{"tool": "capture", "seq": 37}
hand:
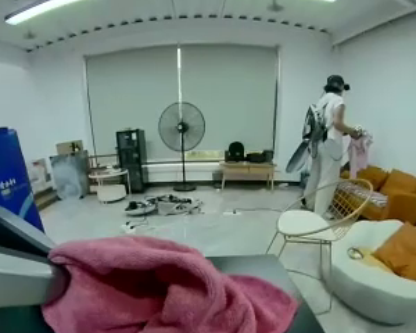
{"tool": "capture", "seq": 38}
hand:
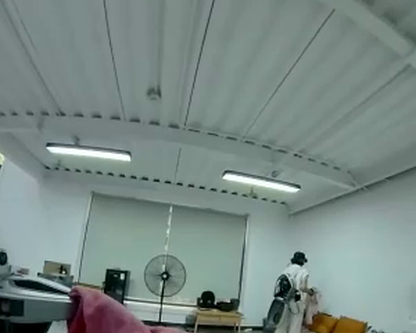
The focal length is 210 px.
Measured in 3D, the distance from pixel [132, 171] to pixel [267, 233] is three hundred thirty centimetres.
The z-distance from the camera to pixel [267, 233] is four hundred sixty-eight centimetres.
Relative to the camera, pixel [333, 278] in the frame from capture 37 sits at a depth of one hundred fifteen centimetres.
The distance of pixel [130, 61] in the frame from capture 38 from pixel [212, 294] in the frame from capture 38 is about four hundred twenty-eight centimetres.
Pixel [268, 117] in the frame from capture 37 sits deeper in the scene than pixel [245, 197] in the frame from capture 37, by ninety centimetres.
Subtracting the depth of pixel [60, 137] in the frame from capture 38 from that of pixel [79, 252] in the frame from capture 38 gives sixty-three centimetres.
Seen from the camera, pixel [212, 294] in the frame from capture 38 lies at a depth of three hundred ninety-one centimetres.
